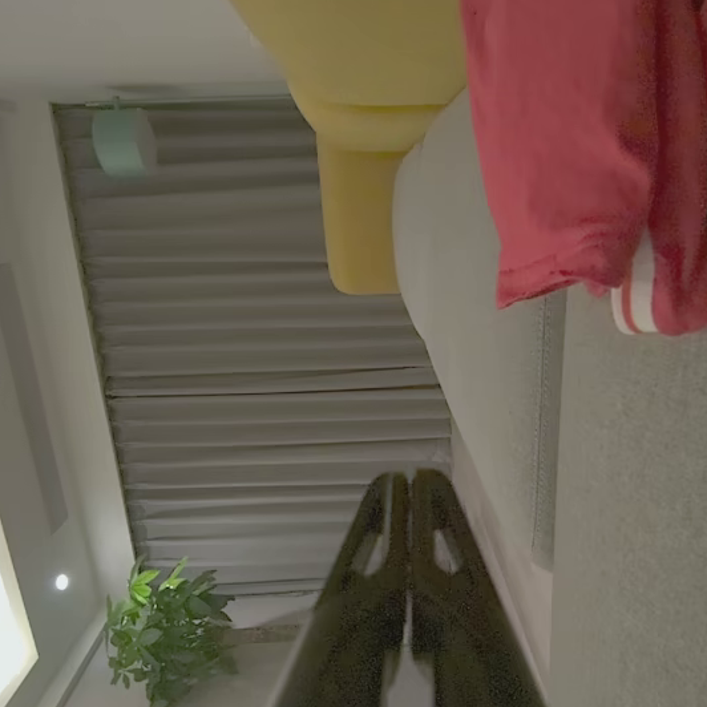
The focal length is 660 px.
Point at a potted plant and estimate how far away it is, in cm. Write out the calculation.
Position in the image: (169, 621)
Endpoints: (112, 681), (217, 594)
Size in the image = sqrt((217 - 112)**2 + (681 - 594)**2) = 136 px
Actual size ~ 69.0 cm
Distance = focal length * actual size / size in the image = 660 * 69.0 / 136 = 334.9 cm
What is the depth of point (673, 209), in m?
0.195
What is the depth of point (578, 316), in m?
0.352
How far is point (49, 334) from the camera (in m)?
3.616
